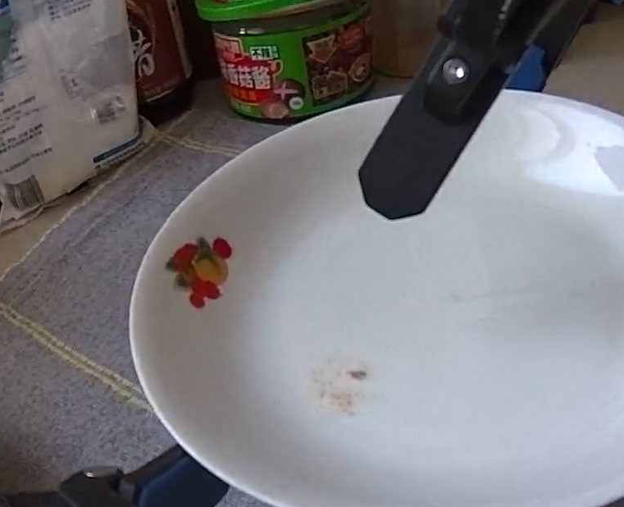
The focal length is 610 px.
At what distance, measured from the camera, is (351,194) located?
22.0cm

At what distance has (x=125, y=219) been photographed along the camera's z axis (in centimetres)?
31.3

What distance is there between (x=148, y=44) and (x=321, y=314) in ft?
0.825

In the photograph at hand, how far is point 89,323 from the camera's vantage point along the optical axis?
10.15 inches

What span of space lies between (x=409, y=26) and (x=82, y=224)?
228mm

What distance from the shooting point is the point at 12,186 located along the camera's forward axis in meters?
0.324

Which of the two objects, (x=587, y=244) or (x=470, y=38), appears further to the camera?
(x=587, y=244)

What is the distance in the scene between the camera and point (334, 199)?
218mm

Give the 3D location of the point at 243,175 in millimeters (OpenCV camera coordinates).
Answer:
(-24, -27, 209)

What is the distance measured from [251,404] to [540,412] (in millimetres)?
72

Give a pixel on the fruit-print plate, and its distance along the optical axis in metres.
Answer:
(455, 326), 0.169 metres

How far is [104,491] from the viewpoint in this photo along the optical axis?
0.303ft

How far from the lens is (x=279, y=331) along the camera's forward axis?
0.177 meters

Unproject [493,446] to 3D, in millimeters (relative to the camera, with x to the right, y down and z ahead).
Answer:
(42, 46, 135)

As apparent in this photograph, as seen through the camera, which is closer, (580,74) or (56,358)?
(56,358)

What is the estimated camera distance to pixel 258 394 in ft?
0.507

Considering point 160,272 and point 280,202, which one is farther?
point 280,202

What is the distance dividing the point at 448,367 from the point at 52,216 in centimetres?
26.6
